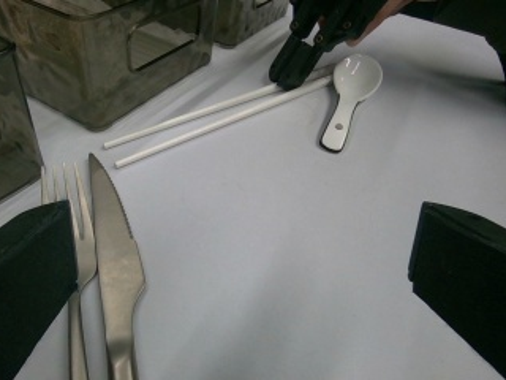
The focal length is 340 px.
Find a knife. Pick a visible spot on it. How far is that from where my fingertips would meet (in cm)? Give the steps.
Where the fingertips would meet: pixel (241, 212), depth ≈ 11.4 cm
Knife: pixel (119, 265), depth ≈ 16.9 cm
Forward = object depth - fingertip depth = 16.9 - 11.4 = 5.5 cm
Right of the fingertips ≈ -5.5 cm
Down from the fingertips ≈ 3.0 cm
Distance = √(forward² + right² + down²) = √(5.5² + (-5.5)² + 3.0²) = 8.3 cm
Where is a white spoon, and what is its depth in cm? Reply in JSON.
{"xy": [358, 75], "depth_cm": 30.8}
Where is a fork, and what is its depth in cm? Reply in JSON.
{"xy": [84, 239], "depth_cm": 17.8}
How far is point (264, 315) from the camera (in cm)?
16.2
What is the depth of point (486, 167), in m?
0.263
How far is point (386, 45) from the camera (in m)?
0.401
